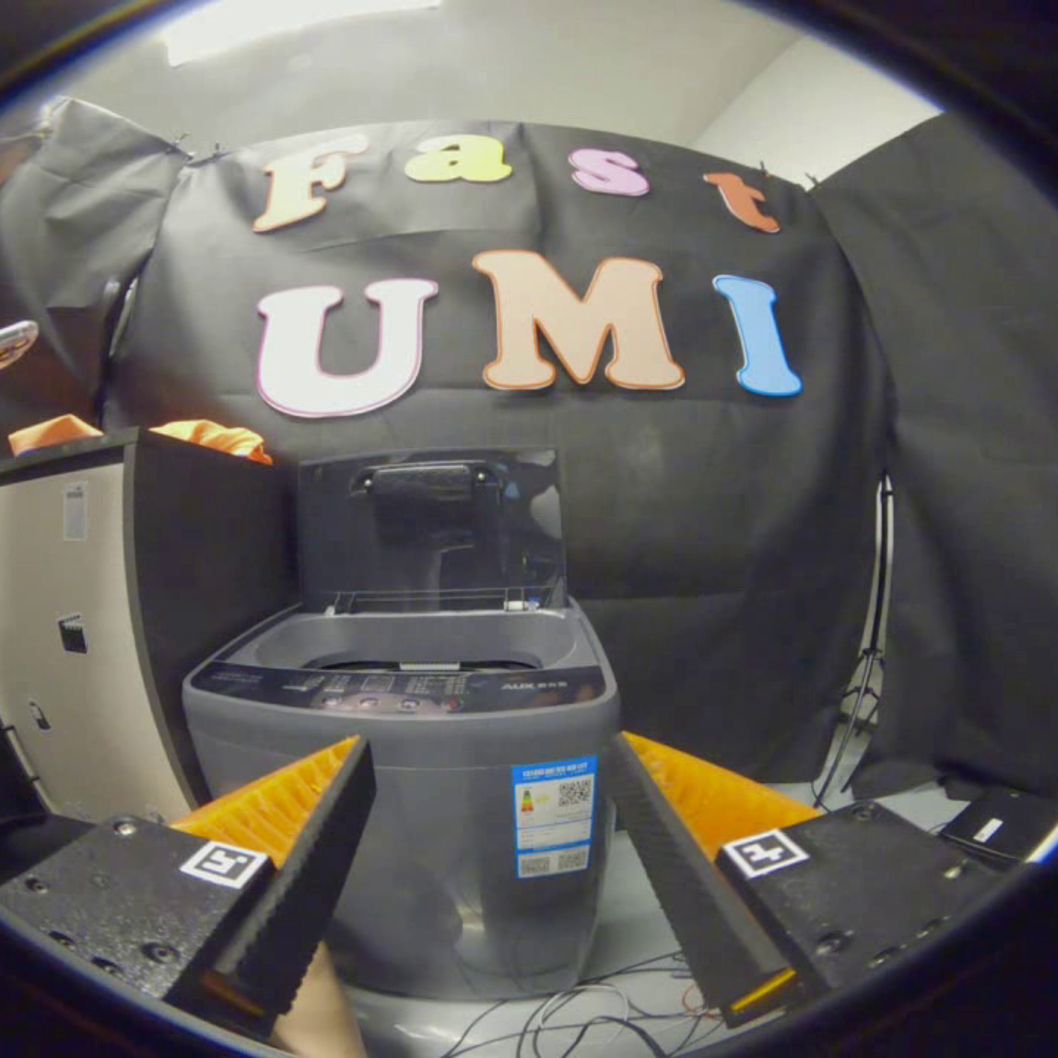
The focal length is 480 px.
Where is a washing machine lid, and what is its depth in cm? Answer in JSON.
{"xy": [431, 526], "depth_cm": 68.6}
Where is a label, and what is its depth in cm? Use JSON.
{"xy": [554, 788], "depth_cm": 34.2}
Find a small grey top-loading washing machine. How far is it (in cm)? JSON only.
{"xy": [431, 656], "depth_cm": 63.7}
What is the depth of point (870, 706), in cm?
94.9
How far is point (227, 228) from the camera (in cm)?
62.1
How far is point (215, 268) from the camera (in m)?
0.626
